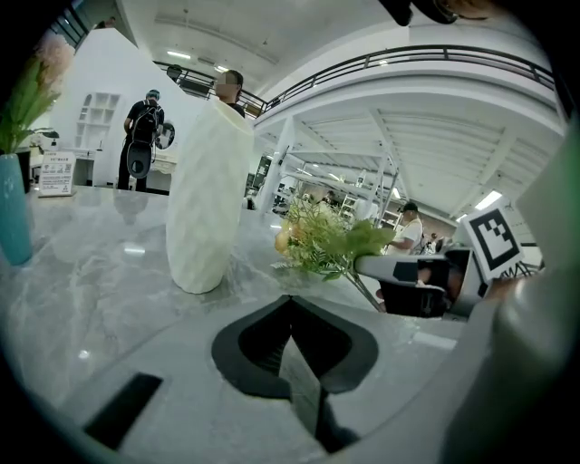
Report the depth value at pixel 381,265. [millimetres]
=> 131
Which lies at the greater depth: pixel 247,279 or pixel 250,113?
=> pixel 250,113
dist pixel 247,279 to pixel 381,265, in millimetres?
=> 176
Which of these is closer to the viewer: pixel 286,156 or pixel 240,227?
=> pixel 240,227
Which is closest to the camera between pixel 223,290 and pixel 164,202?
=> pixel 223,290
